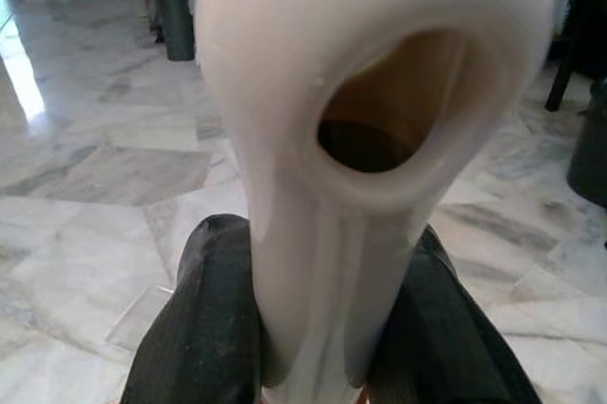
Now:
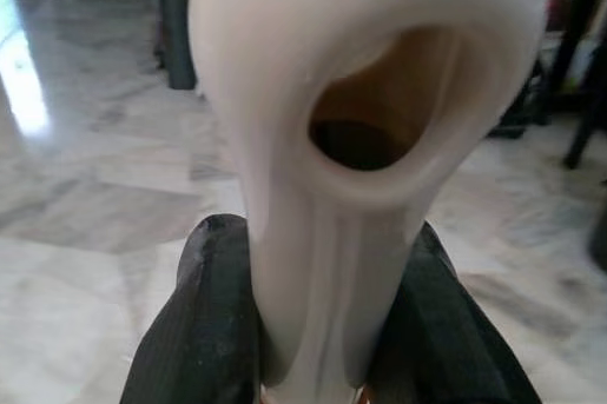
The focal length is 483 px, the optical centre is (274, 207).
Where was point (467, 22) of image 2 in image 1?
on the gripper
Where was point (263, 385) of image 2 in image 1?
on the gripper
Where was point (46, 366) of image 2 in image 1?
[90, 299]
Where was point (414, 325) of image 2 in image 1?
on the gripper
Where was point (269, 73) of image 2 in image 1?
moved
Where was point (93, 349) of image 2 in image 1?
[129, 283]
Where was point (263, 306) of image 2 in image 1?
on the gripper
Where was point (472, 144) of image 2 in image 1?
on the gripper
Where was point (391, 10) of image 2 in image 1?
on the gripper
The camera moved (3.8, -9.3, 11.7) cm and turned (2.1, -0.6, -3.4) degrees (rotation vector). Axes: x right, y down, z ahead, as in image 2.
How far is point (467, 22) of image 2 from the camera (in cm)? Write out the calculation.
Match in image 1: it moves with the camera, so can't triangulate
Estimated depth ≈ 5.4 cm
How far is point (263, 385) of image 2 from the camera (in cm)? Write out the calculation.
Match in image 1: it moves with the camera, so can't triangulate
Estimated depth ≈ 8.0 cm
